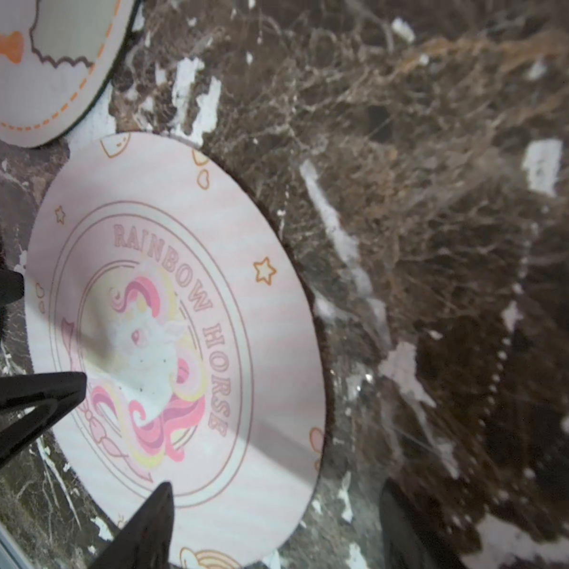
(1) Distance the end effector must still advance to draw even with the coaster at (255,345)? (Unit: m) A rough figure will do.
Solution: 0.03 m ahead.
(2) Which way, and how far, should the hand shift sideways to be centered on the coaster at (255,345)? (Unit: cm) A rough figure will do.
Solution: 1 cm to the left or so.
